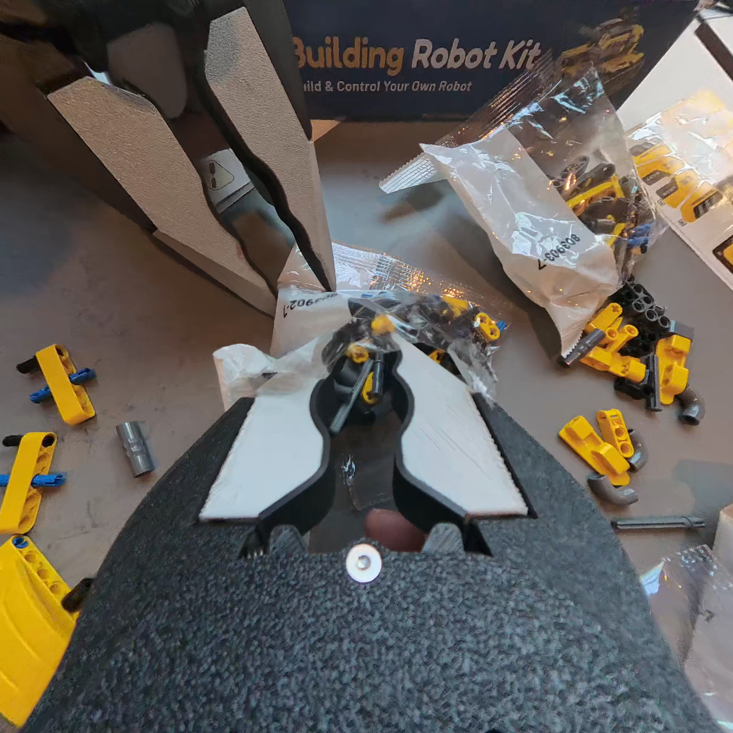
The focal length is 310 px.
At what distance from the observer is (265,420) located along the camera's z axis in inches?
3.40

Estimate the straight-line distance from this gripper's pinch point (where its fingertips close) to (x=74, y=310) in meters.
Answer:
0.146

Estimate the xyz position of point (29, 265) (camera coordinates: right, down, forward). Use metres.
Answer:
(-0.172, -0.051, 0.157)

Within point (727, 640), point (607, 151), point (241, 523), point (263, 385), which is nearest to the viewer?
point (241, 523)

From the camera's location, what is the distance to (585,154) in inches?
6.00

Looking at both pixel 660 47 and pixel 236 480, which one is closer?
pixel 236 480

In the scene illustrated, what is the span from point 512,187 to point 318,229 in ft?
0.327

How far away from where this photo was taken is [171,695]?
38 mm

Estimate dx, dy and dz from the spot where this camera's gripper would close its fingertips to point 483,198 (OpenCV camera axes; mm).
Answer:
(58, -68, -3)

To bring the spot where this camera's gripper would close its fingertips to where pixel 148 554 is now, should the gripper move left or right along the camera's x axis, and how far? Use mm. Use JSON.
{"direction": "left", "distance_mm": 39}

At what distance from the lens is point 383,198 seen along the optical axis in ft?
0.613

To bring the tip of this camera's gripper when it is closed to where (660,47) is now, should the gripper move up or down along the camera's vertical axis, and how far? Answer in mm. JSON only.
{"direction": "up", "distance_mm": 169}

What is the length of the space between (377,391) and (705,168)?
0.293 m

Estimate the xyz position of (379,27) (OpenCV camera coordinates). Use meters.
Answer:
(0.006, -0.171, 0.155)

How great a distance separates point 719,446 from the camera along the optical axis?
162 mm

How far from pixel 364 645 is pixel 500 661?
0.060 feet

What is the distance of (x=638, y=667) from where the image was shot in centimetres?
4.4

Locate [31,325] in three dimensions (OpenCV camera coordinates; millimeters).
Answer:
(-162, -20, 149)

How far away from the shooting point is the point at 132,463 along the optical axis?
13.1 centimetres

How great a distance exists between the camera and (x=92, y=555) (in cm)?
12.7

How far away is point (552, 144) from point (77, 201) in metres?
0.252

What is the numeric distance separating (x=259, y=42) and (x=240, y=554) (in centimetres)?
15.6

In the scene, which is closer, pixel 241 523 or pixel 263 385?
pixel 241 523

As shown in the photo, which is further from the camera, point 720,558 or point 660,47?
point 660,47

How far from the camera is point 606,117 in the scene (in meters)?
0.149

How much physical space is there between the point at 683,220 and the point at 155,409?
33.2 centimetres

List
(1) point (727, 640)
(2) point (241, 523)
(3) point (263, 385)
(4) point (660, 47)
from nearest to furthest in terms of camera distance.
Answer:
(2) point (241, 523), (3) point (263, 385), (1) point (727, 640), (4) point (660, 47)
